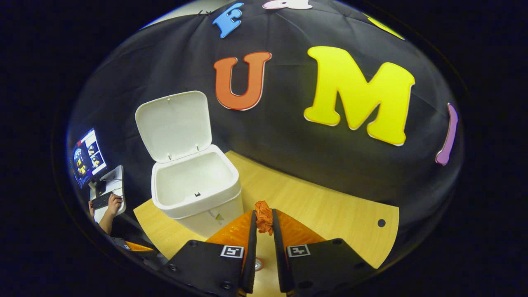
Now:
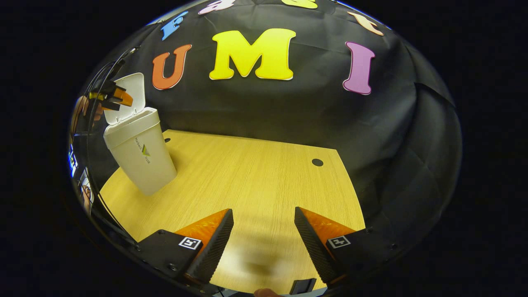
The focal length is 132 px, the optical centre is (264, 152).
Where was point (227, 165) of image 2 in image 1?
[306, 224]
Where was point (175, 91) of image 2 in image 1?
[248, 115]
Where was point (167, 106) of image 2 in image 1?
[235, 131]
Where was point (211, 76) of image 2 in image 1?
[306, 115]
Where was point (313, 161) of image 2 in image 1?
[379, 221]
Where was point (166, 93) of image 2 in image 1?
[236, 115]
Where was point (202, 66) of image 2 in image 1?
[290, 93]
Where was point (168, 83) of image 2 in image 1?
[239, 102]
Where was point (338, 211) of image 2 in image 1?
out of view
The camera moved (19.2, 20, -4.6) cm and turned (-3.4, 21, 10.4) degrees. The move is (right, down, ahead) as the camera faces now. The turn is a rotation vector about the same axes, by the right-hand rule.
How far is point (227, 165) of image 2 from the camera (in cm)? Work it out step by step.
In image 1: (306, 224)
Lens distortion: too large to triangulate
Depth ≈ 50.3 cm
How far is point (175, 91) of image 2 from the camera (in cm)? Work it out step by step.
In image 1: (248, 115)
Lens distortion: too large to triangulate
Depth ≈ 50.7 cm
